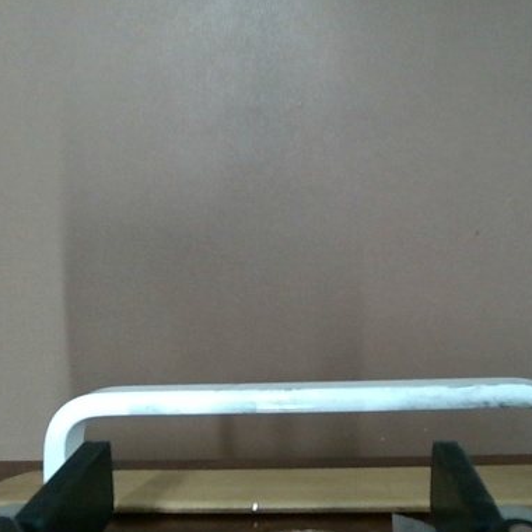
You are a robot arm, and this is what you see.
(1) Does the robot need to move its hand up or down, as its camera sees things, to point at the white bent bar near column 479, row 392?
A: down
B: up
Solution: B
(2) Figure out whether the white bent bar near column 479, row 392 lies left or right of the hand.
A: right
B: left
Solution: A
